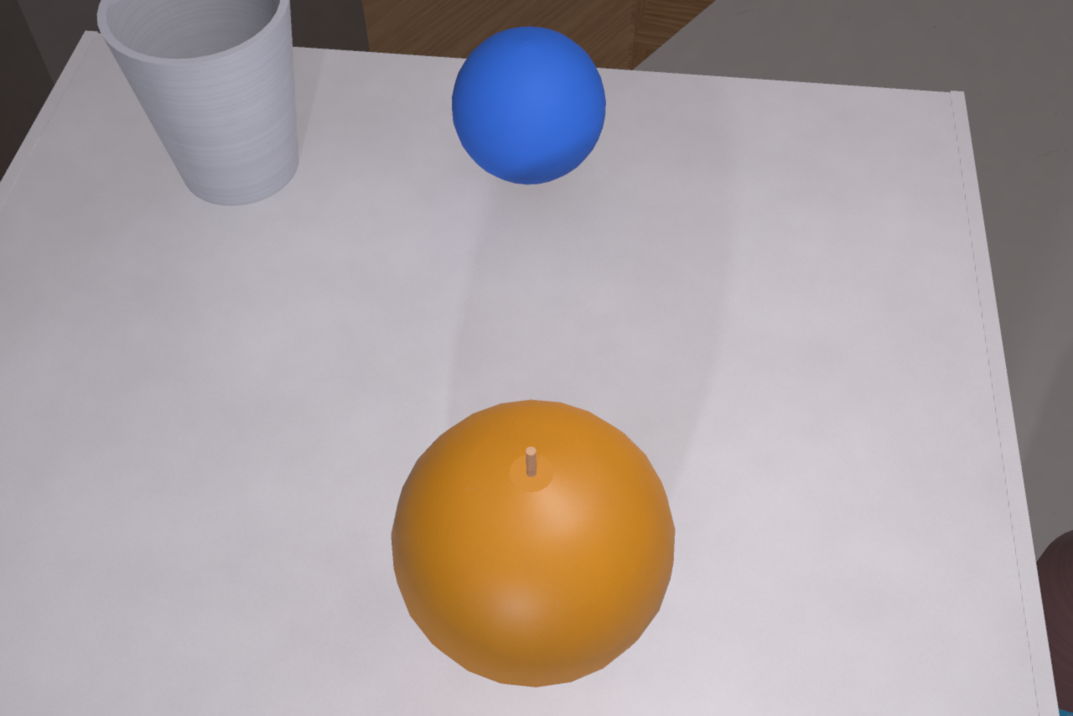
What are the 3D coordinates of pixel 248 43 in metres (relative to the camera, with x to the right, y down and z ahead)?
(-0.096, -0.105, 0.384)

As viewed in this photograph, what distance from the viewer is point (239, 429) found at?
38.3 centimetres

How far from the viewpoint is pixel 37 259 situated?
42.9cm

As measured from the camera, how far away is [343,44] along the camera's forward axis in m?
1.938

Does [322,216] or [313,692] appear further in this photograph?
[322,216]

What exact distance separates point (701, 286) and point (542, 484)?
154 mm

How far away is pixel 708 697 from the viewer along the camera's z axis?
0.327m

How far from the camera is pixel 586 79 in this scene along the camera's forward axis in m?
0.414

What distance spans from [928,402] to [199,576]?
241 millimetres

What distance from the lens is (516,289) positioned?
1.370 feet

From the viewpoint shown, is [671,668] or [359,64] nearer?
[671,668]

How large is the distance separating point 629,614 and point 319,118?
0.883ft

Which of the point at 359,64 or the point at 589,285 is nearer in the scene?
the point at 589,285

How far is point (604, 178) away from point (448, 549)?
20.9 centimetres

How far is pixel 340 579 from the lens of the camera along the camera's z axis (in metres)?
0.350

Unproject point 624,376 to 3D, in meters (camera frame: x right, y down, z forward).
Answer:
(0.030, 0.006, 0.394)

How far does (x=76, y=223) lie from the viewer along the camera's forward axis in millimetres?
440
